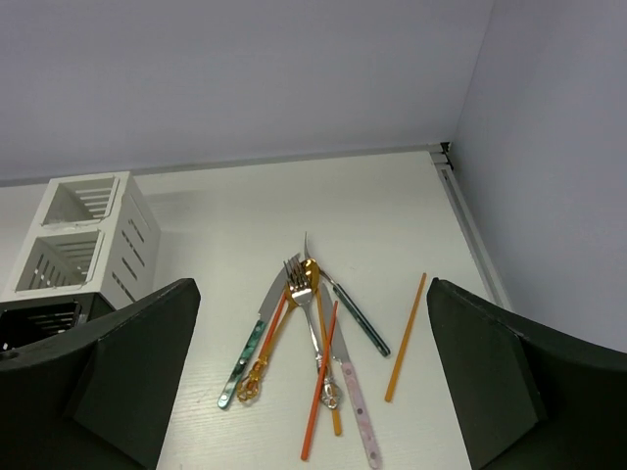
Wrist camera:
[INFO] gripper lateral delta to the pink handle: Right by 68 mm
[INFO] required lateral move for the teal-handled knife near column 266, row 308: Left
[INFO] fingertip plane to the teal-handled knife near column 266, row 308: 182 mm
